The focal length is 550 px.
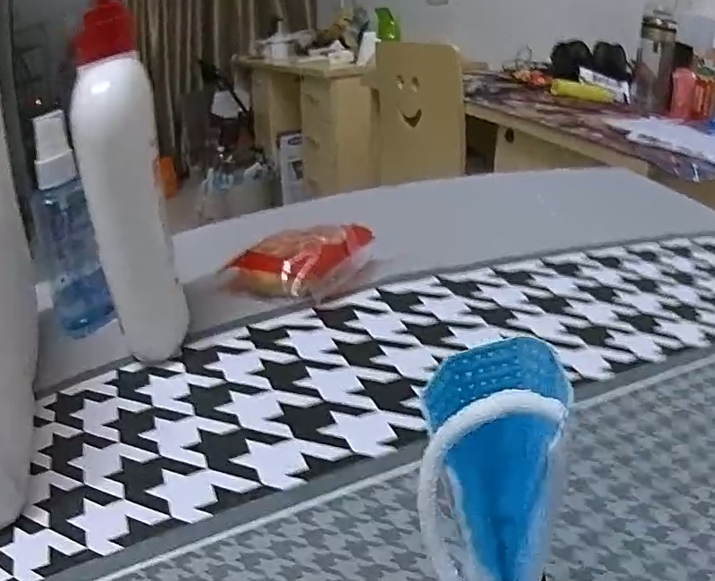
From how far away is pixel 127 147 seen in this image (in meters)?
0.218

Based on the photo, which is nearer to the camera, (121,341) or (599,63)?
(121,341)

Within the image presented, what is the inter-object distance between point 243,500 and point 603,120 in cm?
84.4

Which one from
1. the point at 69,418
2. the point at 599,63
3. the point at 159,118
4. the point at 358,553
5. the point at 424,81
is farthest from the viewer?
the point at 159,118

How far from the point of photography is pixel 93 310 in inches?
11.89

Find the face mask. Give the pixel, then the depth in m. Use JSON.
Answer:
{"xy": [498, 448], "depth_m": 0.072}

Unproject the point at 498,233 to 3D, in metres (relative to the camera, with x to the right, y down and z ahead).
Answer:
(0.094, -0.041, 0.369)

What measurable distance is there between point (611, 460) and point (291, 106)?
2505mm

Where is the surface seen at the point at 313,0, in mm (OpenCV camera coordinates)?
(-411, -1953, 3332)

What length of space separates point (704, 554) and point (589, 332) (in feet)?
0.449

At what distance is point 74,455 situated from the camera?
0.696 feet

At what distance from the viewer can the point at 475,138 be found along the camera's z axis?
106.8 cm

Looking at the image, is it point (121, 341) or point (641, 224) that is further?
point (641, 224)

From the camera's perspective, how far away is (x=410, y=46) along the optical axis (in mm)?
1037

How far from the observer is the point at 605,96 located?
3.303 ft

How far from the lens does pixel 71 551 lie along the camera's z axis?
0.548 ft

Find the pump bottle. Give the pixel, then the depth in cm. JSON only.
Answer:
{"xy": [121, 198], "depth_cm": 22.6}

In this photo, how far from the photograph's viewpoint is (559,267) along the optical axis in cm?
32.2

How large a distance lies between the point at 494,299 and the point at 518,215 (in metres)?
0.135
